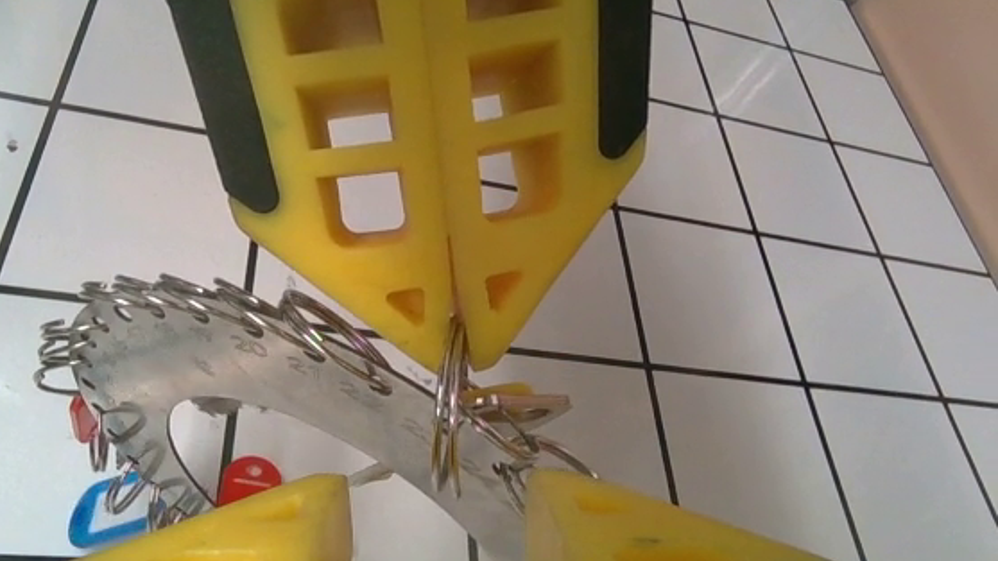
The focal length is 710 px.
What's the straight-line gap from fingertip to the blue tag at pixel [85, 536]? Measure in metres. No need to be exact. Number only.

0.20

Can you see if the red tag at pixel [248, 475] is left of the fingertips?

yep

Estimate how much forward motion is left before the fingertips come level with the red tag at pixel [248, 475]. Measure in metres. No need to be exact. Number only.

0.13

